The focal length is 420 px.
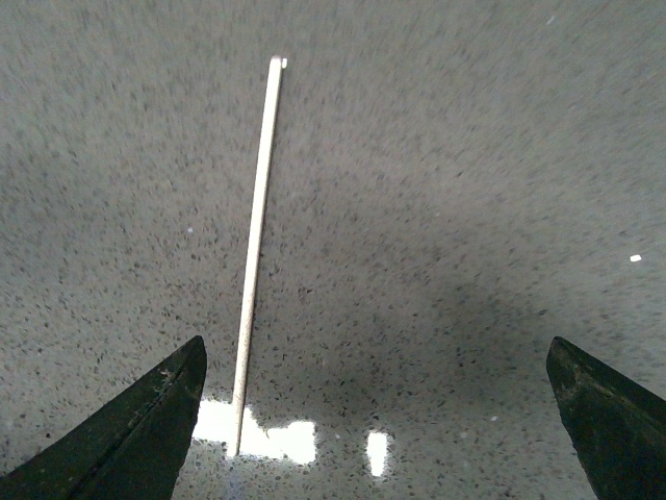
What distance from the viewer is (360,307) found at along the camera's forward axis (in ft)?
0.75

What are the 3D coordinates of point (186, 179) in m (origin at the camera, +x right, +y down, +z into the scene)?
(-0.087, -0.045, 0.245)

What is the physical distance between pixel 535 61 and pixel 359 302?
0.19m

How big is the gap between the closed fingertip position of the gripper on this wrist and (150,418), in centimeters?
4.9

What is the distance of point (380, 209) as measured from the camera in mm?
242

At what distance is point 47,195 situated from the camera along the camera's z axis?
0.24 metres

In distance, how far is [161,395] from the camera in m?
0.08

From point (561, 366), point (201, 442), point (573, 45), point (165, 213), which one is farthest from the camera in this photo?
point (573, 45)

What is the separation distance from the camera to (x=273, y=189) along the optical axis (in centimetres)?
24.4

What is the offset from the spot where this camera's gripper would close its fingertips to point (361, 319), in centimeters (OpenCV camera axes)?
(0.8, 1.3, 12.8)

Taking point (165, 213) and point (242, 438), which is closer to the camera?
point (242, 438)

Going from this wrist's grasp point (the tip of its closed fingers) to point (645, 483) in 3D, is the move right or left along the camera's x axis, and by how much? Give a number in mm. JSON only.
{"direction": "right", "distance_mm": 47}

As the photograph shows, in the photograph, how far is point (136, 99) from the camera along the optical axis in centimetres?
25.7

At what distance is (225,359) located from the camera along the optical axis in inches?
8.78

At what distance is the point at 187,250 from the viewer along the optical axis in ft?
0.77

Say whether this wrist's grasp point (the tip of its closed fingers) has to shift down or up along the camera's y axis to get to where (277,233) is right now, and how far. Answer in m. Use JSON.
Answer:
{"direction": "up", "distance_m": 0.035}

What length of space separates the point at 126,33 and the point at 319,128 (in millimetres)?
144

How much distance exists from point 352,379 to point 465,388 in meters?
0.06

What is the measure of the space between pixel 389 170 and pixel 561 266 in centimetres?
11.3

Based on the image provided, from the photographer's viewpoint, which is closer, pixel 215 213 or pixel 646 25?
pixel 215 213

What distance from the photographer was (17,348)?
0.22m

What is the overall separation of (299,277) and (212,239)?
55 millimetres

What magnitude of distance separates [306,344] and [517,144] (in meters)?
0.17

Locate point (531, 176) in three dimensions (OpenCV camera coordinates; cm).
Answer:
(11.8, -4.7, 24.7)

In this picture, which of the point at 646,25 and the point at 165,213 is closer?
the point at 165,213

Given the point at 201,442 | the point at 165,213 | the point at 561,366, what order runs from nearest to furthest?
the point at 561,366 → the point at 201,442 → the point at 165,213

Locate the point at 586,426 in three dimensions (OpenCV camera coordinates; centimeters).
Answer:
(5.3, 3.6, 8.6)
